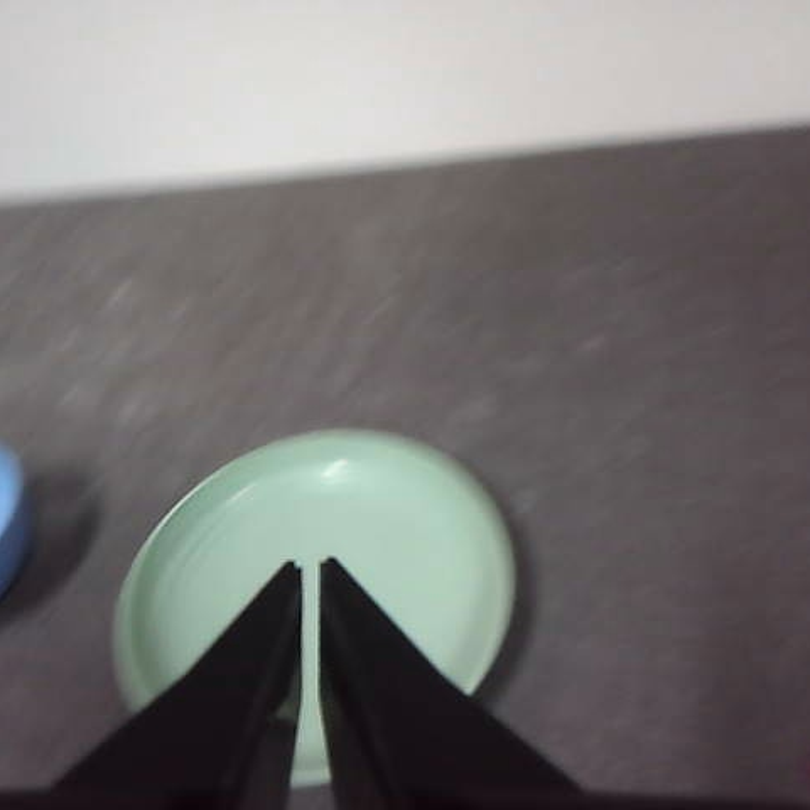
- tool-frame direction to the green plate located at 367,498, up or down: down
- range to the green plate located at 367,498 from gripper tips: 32.4 cm
